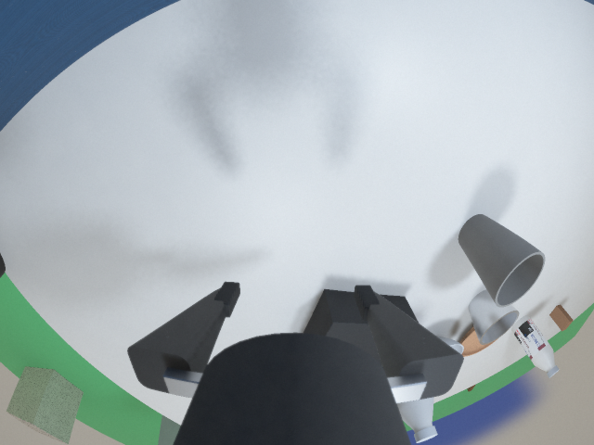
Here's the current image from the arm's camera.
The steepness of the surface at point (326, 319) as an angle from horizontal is 90 degrees.
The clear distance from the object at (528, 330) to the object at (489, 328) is 0.205m.
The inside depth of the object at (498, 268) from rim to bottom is 0.091m.
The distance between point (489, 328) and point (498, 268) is 0.237m.
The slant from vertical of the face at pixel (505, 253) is 6 degrees.
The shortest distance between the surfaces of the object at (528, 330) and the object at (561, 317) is 0.155m.
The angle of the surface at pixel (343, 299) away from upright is 0 degrees.
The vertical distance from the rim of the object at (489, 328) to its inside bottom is 0.064m.
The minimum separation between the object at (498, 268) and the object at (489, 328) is 0.097m.
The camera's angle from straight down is 31 degrees.
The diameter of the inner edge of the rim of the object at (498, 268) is 0.070m.
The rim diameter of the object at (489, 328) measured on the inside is 0.072m.
